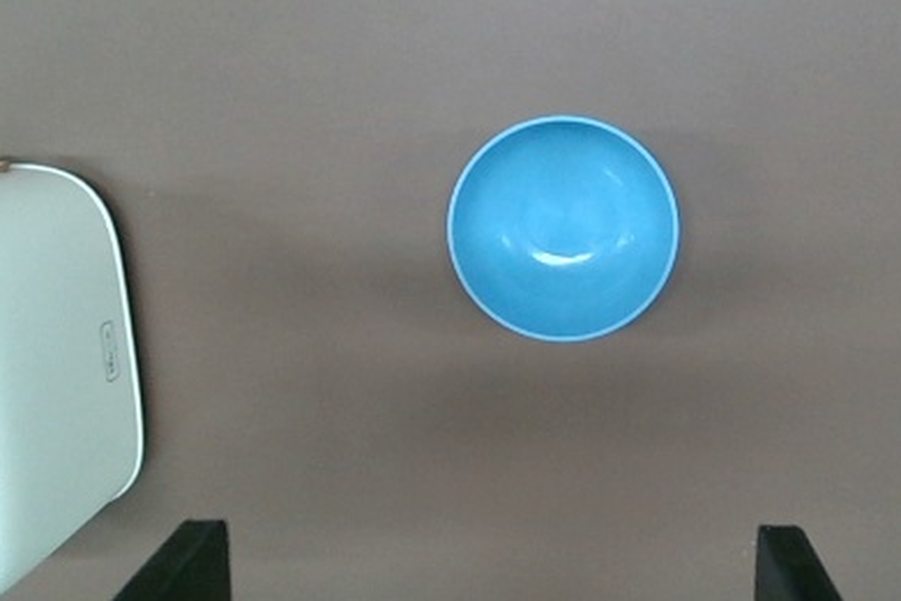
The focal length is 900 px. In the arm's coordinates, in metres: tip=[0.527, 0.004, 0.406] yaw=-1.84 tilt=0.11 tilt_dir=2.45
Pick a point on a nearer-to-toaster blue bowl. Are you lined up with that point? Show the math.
Nearer-to-toaster blue bowl: at (565, 231)
Going straight down, the gripper lands at: (565, 188)
Offset right in the image ~ -0.001 m
Offset up in the image ~ -0.027 m
Image right, in the arm's axes = (cos(yaw), sin(yaw)) = (cos(-1.84), sin(-1.84)) = (-0.266, -0.964)
Image up, in the arm's axes = (-sin(yaw), cos(yaw)) = (0.964, -0.266)
Move = offset right * image right + offset up * image up = -0.001 * (-0.266, -0.964) + (-0.027) * (0.964, -0.266) = (-0.026, 0.008) m
Goal = tip + move = (0.527, 0.004) + (-0.026, 0.008) = (0.501, 0.012) m
Distance to move = sqrt((-0.026)**2 + 0.008**2) = 0.027 m
Lined up (within 0.02 m)? 0.027 >= 0.02, so no
